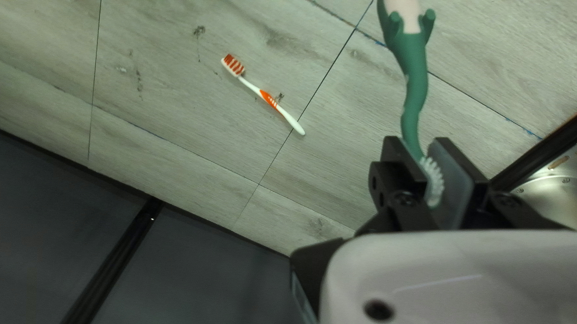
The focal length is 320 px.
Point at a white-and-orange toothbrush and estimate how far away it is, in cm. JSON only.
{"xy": [231, 63], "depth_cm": 43.5}
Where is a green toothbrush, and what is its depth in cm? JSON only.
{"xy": [405, 25], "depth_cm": 13.7}
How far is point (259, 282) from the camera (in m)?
0.693
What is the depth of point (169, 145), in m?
0.561
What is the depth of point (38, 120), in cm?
57.9
